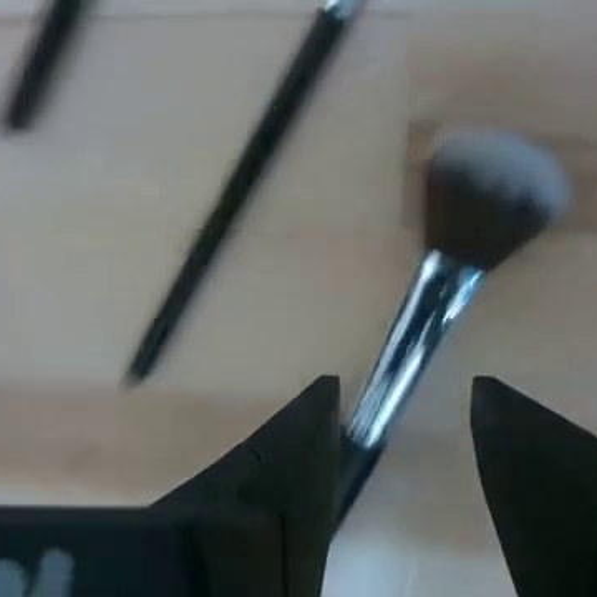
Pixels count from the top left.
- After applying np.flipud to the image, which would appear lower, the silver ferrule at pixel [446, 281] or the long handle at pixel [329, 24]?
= the long handle
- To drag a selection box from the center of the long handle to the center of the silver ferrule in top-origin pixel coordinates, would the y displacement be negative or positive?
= positive
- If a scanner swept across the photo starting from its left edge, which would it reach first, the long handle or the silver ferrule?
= the long handle
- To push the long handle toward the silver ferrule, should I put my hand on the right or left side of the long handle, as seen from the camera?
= left
